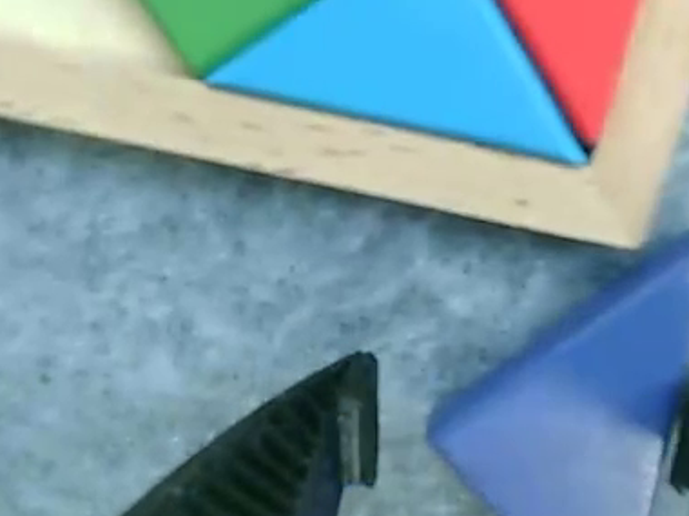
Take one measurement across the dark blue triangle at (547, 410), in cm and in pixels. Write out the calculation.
True size ~ 3.0 cm
Opposite edges: (460, 391), (669, 438)
Apparent size = sqrt((669 - 460)**2 + (438 - 391)**2) = 214 px
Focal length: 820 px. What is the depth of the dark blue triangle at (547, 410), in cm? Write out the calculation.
Distance = focal length * true size / apparent size = 820 * 3.0 / 214 = 11.5 cm
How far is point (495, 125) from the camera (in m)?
0.10
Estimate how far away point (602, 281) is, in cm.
11.5
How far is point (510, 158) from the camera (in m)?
0.10
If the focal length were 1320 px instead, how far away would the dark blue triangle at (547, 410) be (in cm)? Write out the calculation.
Distance = focal length * true size / apparent size = 1320 * 3.0 / 214 = 18.5 cm
